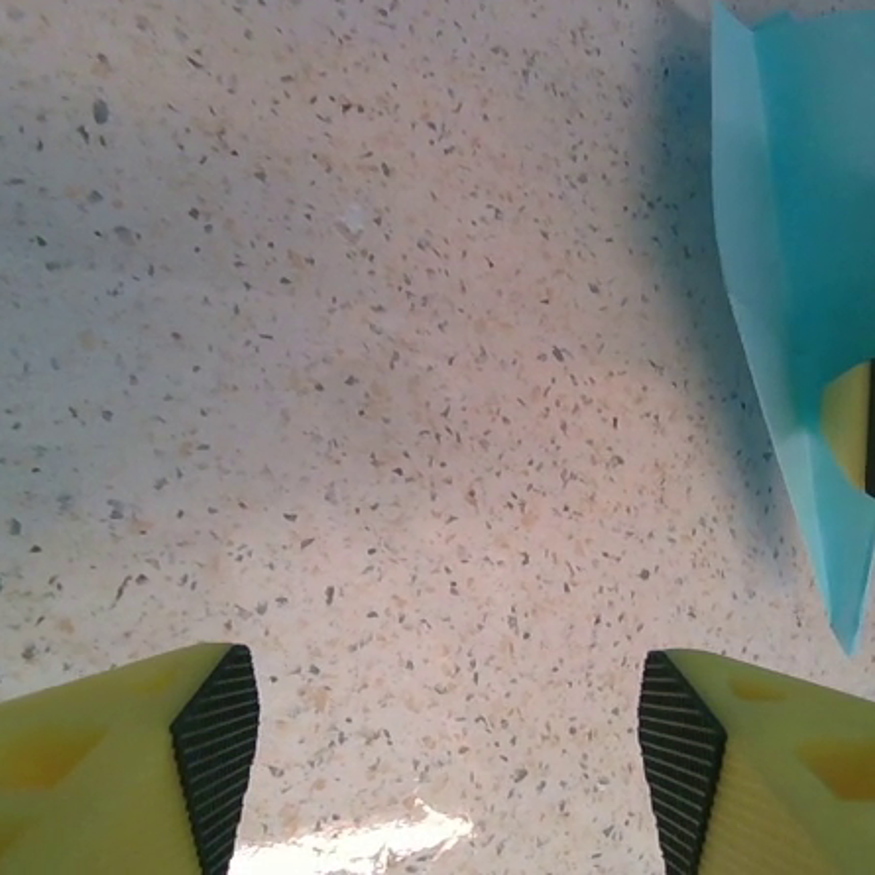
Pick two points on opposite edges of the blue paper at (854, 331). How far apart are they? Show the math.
Actual span ≈ 20.8 cm
Endpoints: (849, 649), (860, 12)
Apparent span = √((860 − 849)² + (649 − 12)²) = 637 px
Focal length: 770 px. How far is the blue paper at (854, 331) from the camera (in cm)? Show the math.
Distance = focal length × actual span ÷ apparent span = 770 × 20.8 ÷ 637 = 25.1 cm
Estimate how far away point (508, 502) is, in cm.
21.6
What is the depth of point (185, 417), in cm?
17.6
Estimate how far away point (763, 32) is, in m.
0.261
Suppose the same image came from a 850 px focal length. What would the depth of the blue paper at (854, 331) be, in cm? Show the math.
Distance = focal length × actual span ÷ apparent span = 850 × 20.8 ÷ 637 = 27.8 cm
